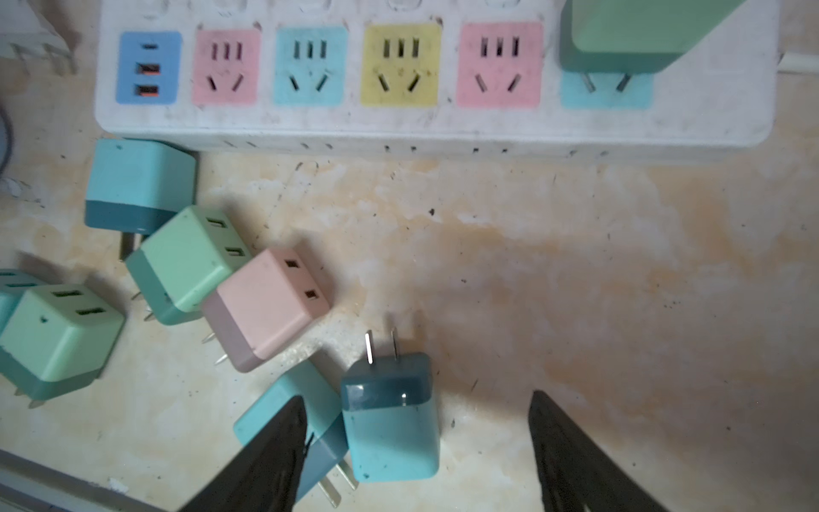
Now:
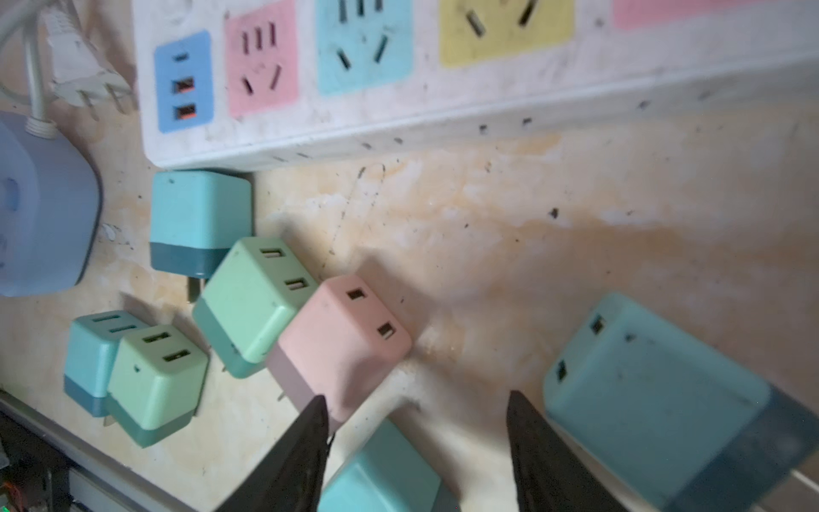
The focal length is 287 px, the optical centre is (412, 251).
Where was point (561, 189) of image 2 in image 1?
[437, 197]
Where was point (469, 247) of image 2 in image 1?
[375, 230]
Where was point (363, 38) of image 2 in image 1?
[310, 72]
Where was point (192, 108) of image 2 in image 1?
[154, 89]
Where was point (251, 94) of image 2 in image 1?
[214, 90]
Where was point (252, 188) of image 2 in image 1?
[197, 165]
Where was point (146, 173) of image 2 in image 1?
[76, 135]
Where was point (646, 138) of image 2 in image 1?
[485, 172]
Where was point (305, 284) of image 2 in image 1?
[241, 254]
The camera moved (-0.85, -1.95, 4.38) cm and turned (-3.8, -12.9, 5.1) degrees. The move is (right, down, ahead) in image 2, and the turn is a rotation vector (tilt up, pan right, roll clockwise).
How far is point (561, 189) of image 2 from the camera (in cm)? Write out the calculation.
Same point in image 1: (437, 197)
Lens distortion: small
Corrected for the turn = (437, 197) rotated by (3.8, 12.9, -5.1) degrees = (499, 169)
Parallax in x = 499 - 561 = -62 px
Pixels from centre = 499 - 412 = 87 px
Depth = (focal length * move right - pixels from centre * move ahead) / parallax = (287 * (-0.85) - 87 * 4.38) / (-62) = (-243.95 - 381.06) / (-62) = -625.01 / (-62) = 10.1 cm
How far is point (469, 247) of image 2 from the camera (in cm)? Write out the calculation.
Same point in image 1: (375, 230)
Lens distortion: small
Corrected for the turn = (375, 230) rotated by (3.8, 12.9, -5.1) degrees = (437, 211)
Parallax in y = 211 - 247 = -36 px
Pixels from centre = 211 - 251 = -40 px
Depth = (focal length * move down - pixels from centre * move ahead) / parallax = (287 * (-1.95) - (-40) * 4.38) / (-36) = (-559.65 - (-175.2)) / (-36) = -384.45 / (-36) = 10.7 cm
